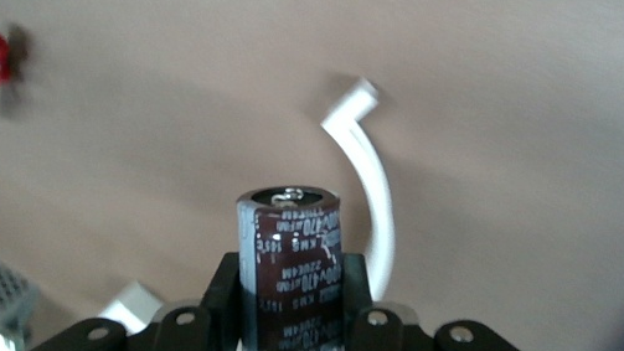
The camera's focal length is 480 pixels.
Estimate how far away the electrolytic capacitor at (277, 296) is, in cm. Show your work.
Real size ≈ 2.8 cm
Edges: (242, 298), (341, 295)
Size in the image = sqrt((341 - 242)^2 + (298 - 295)^2) = 99 px
Depth = focal length * real size / size in the image = 480 * 2.8 / 99 = 13.6 cm
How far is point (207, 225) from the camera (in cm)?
26.1
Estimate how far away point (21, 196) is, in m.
0.267
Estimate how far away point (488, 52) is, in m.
0.227
